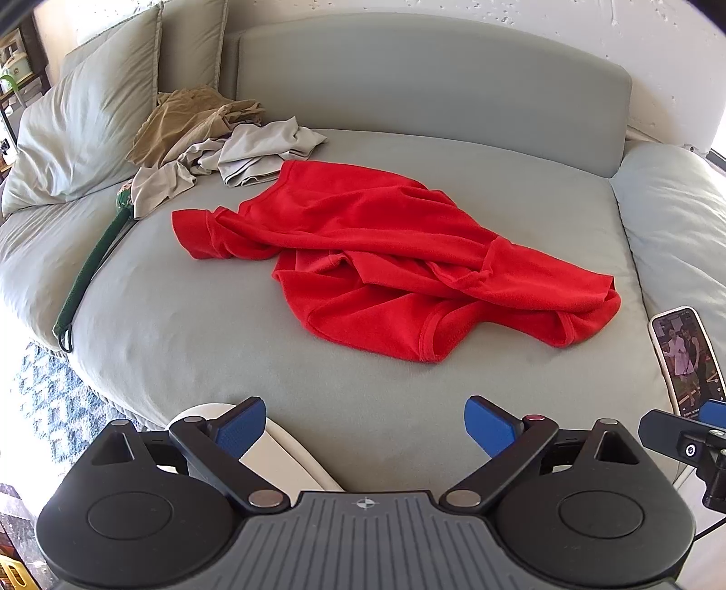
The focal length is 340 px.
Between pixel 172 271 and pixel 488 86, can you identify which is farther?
pixel 488 86

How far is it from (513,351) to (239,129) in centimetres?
58.6

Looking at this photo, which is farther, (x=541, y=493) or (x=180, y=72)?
(x=180, y=72)

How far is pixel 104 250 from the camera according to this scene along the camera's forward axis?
0.438 m

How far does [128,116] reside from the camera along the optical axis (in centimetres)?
50.6

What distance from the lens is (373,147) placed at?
21.71 inches

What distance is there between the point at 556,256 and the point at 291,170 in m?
0.406

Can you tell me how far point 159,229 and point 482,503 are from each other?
0.549 metres

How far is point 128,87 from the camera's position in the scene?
476 millimetres

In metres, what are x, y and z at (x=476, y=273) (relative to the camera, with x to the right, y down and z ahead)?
(0.103, -0.043, 0.304)

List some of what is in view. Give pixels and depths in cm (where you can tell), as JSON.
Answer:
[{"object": "crumpled red T-shirt", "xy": [386, 263], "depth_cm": 33.5}, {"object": "pillow", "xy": [76, 132]}, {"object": "green strap", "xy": [91, 268], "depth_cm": 41.0}, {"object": "grey sofa seat", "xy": [181, 327], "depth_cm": 31.9}]

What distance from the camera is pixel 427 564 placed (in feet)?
0.140

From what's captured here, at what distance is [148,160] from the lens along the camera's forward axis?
541 mm

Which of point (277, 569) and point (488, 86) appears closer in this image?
point (277, 569)

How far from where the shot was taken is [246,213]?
43.9 cm

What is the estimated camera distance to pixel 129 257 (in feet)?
1.338

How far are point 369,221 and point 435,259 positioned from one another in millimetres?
99

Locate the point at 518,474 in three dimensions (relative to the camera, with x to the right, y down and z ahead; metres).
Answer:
(0.035, 0.036, 0.067)
